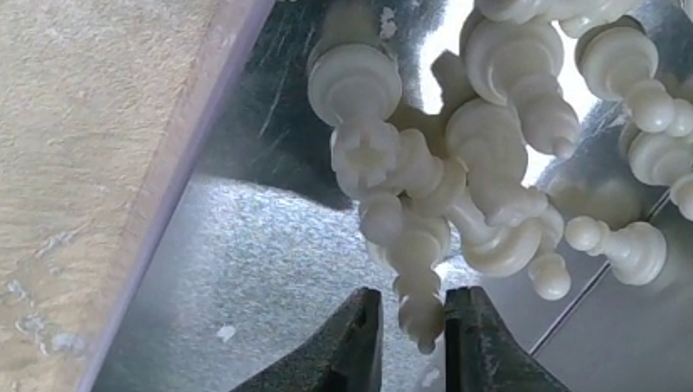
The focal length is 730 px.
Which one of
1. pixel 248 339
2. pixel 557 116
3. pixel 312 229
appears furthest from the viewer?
pixel 248 339

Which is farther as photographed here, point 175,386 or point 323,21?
point 175,386

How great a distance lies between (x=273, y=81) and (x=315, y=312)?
0.07 m

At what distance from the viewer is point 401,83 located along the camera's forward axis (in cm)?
14.2

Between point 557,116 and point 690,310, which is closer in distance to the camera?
point 557,116

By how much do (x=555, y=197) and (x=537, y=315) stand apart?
0.133 feet

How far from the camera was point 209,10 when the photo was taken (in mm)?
138

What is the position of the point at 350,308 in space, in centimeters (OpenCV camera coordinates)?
(0.1, 1.9, 12.7)

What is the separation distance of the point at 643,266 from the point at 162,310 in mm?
114

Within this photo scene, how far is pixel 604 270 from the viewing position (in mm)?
185

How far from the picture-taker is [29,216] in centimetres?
16.4

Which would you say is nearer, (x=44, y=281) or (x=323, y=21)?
(x=323, y=21)

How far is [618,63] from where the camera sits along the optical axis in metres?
0.14

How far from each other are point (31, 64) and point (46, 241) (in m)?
0.04

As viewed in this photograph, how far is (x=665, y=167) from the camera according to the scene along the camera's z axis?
153 millimetres

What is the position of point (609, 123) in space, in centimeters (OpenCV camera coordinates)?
(5.9, -1.6, 15.5)

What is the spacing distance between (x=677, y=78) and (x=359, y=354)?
9.5 cm

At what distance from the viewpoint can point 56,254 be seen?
0.17 metres

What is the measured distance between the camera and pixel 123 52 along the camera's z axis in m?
0.14

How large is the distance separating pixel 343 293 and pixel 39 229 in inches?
2.69

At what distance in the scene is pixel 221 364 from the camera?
0.634ft

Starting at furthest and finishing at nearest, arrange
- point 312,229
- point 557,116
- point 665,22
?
1. point 312,229
2. point 665,22
3. point 557,116

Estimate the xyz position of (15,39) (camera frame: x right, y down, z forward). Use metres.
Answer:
(-0.058, -0.028, 0.140)
